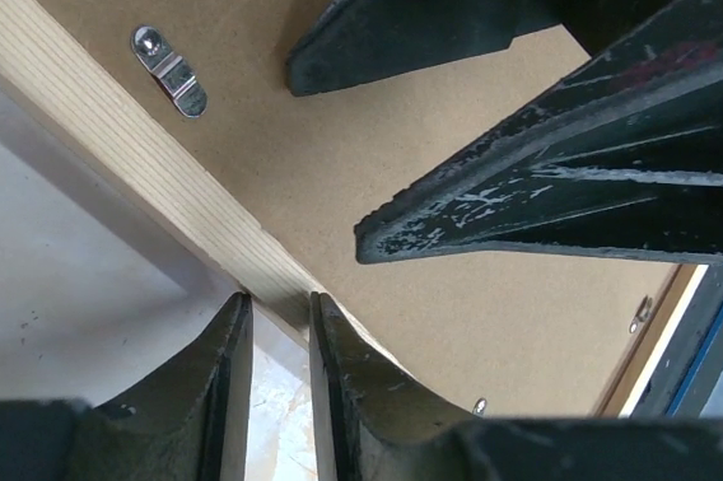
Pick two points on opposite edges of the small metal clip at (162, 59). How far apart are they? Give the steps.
True size ~ 2.4 cm
Edges: (137, 28), (203, 111)
Apparent size = sqrt((203 - 137)**2 + (111 - 28)**2) = 106 px
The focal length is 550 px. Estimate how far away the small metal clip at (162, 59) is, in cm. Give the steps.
Depth = focal length * true size / apparent size = 550 * 2.4 / 106 = 12.5 cm
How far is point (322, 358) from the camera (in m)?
0.114
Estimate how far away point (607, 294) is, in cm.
28.1
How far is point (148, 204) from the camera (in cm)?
12.2
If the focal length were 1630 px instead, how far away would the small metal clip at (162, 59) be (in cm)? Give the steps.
Depth = focal length * true size / apparent size = 1630 * 2.4 / 106 = 36.9 cm
